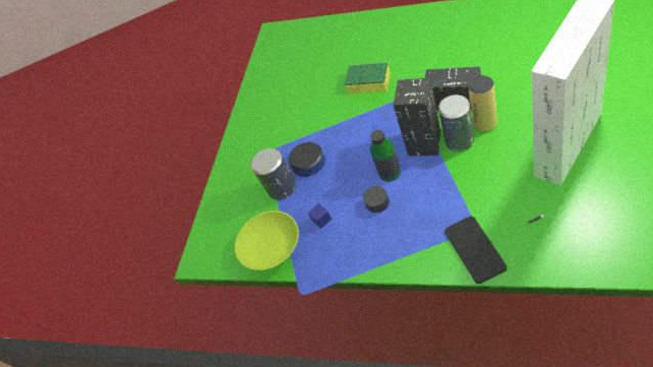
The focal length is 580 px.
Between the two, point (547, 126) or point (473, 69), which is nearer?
point (547, 126)

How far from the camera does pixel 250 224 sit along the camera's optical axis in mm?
1324

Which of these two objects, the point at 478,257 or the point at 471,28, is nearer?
the point at 478,257

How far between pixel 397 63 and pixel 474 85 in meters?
0.348

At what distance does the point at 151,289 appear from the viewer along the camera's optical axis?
2.137m

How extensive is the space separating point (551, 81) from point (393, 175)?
1.406 ft

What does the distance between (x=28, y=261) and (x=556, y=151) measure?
2.132m

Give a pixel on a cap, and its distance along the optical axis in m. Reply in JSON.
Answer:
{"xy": [376, 199], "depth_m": 1.256}

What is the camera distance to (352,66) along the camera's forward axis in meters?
1.515

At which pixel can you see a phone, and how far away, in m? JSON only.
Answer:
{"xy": [475, 250], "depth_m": 1.140}

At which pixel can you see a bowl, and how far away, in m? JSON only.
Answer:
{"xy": [266, 240], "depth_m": 1.310}

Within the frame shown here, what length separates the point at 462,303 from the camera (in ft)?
5.764

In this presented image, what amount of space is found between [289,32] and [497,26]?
608 millimetres

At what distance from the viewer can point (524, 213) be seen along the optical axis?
45.83 inches

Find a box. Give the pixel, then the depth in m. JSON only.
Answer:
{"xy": [570, 86], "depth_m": 0.980}

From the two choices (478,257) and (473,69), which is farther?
(473,69)

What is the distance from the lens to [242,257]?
4.200 feet

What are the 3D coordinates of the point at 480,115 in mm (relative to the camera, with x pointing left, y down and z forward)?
(-338, -149, 1267)

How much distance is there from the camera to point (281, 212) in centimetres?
131.0

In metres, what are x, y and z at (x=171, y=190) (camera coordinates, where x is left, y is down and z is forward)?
(0.633, 0.029, 2.402)

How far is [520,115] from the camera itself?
1.311 m
